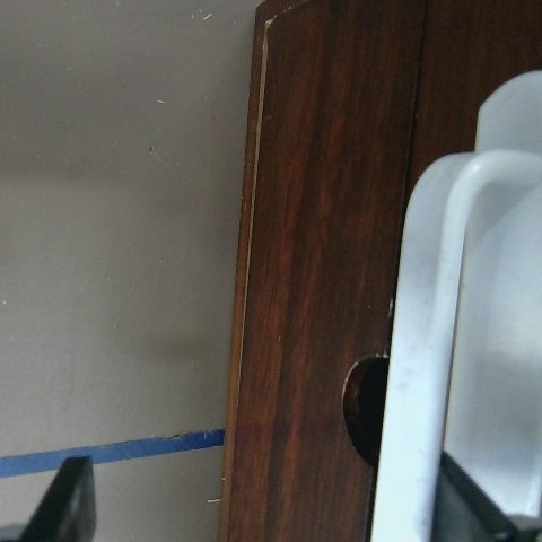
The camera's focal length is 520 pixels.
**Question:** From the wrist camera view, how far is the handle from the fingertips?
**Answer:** roughly 9.8 centimetres

